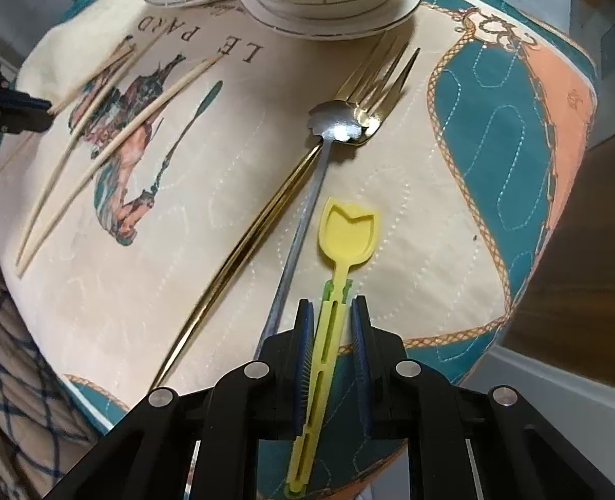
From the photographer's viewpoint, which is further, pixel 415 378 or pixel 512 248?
pixel 512 248

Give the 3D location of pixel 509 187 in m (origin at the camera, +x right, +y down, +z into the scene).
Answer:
(0.093, -0.028, 0.123)

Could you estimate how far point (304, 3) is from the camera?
0.11m

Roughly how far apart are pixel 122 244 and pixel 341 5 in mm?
155

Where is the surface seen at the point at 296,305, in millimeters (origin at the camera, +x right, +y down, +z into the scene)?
(-5, 23, 130)

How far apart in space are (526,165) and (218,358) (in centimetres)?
17.1

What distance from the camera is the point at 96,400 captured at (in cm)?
13.6

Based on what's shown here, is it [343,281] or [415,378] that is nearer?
[415,378]

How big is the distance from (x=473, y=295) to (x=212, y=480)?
4.68 inches

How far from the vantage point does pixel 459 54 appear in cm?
13.2

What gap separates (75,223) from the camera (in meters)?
0.15

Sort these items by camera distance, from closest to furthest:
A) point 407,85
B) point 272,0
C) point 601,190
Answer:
point 272,0 < point 407,85 < point 601,190

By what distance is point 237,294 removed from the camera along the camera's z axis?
0.436 feet

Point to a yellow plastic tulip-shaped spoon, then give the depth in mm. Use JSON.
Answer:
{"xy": [347, 235], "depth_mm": 127}

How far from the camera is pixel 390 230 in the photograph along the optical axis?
0.420 ft

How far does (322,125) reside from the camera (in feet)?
0.43

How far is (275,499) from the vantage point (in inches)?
4.82

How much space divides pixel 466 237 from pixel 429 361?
0.182ft
